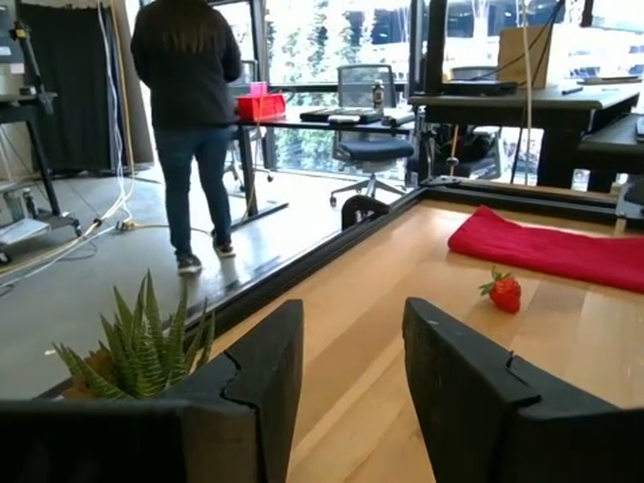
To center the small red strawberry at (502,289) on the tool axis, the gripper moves 18.4 cm right and 14.3 cm down.
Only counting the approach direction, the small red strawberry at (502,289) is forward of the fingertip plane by 31.7 cm.
